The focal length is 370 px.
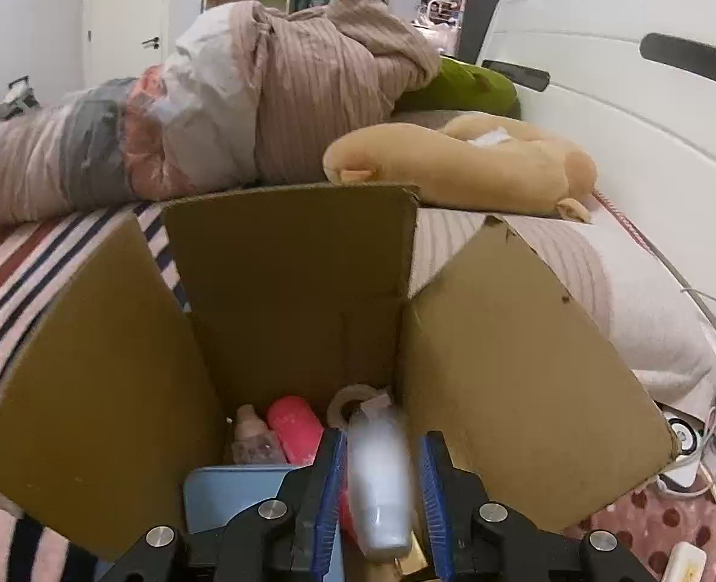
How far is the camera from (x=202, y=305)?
202mm

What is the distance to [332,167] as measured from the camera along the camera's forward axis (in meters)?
0.420

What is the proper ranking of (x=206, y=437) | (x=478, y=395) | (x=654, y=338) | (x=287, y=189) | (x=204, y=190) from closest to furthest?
(x=478, y=395) → (x=287, y=189) → (x=206, y=437) → (x=654, y=338) → (x=204, y=190)

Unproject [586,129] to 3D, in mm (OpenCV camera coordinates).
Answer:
(402, -310, 536)

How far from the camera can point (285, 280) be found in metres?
0.198

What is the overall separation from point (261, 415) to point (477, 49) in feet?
4.701

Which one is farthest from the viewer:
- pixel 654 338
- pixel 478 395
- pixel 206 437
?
pixel 654 338

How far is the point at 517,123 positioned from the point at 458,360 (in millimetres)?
492

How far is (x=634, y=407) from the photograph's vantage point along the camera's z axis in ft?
0.286

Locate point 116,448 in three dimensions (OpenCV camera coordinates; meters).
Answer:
(-0.098, 0.058, 0.115)

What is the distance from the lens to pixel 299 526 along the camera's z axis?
0.069 meters

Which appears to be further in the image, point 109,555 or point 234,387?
point 234,387

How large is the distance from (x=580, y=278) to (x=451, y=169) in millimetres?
184

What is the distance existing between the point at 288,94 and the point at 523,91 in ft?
2.044

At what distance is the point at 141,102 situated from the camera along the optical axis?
0.502 m

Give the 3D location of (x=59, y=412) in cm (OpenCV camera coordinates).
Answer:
(-10.0, 3.5, 8.9)

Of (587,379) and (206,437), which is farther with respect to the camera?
(206,437)

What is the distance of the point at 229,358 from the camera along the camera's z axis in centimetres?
22.7

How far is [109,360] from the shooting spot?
12.8 cm

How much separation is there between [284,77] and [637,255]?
0.520 meters

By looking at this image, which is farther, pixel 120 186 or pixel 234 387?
pixel 120 186

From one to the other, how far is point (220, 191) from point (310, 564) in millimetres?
674

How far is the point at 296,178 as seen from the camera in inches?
25.36
